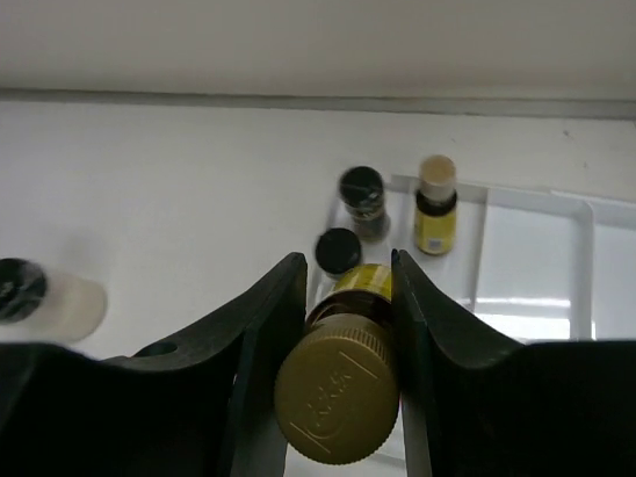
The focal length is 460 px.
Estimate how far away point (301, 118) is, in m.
0.572
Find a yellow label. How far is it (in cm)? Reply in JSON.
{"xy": [434, 232], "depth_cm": 41.3}
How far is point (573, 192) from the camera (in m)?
0.492
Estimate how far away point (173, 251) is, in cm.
51.7
